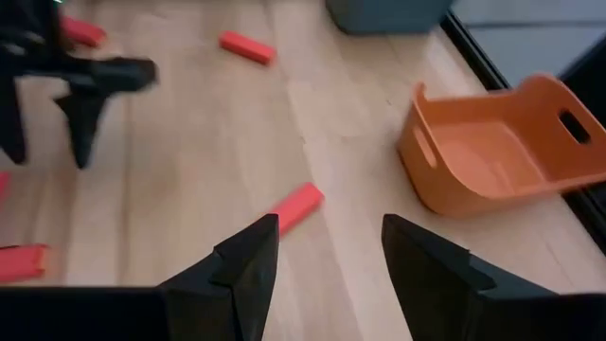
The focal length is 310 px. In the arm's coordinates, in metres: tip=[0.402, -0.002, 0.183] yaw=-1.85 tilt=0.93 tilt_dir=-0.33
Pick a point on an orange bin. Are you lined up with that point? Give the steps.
Orange bin: pixel (497, 148)
Where the gripper would land if lowered vertically: (301, 308)
Offset right in the image ≈ 0.253 m
Offset up in the image ≈ 0.196 m
Image right, in the arm's axes = (cos(yaw), sin(yaw)) = (cos(-1.85), sin(-1.85)) = (-0.276, -0.961)
Image up, in the arm's axes = (-sin(yaw), cos(yaw)) = (0.961, -0.276)
Move = offset right * image right + offset up * image up = 0.253 * (-0.276, -0.961) + 0.196 * (0.961, -0.276) = (0.119, -0.297) m
New position = tip + move = (0.402, -0.002) + (0.119, -0.297) = (0.521, -0.299) m
Distance to move = sqrt(0.119^2 + (-0.297)^2) = 0.320 m
Lined up (within 0.02 m)? 0.320 >= 0.02, so no
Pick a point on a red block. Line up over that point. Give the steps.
Red block: pixel (239, 44)
Where the gripper would land if lowered vertically: (301, 308)
Offset right in the image ≈ -0.090 m
Offset up in the image ≈ 0.323 m
Image right, in the arm's axes = (cos(yaw), sin(yaw)) = (cos(-1.85), sin(-1.85)) = (-0.276, -0.961)
Image up, in the arm's axes = (-sin(yaw), cos(yaw)) = (0.961, -0.276)
Move = offset right * image right + offset up * image up = -0.090 * (-0.276, -0.961) + 0.323 * (0.961, -0.276) = (0.335, -0.003) m
New position = tip + move = (0.402, -0.002) + (0.335, -0.003) = (0.737, -0.005) m
Distance to move = sqrt(0.335^2 + (-0.003)^2) = 0.335 m
Lined up already (within 0.02 m)? 0.335 >= 0.02, so no
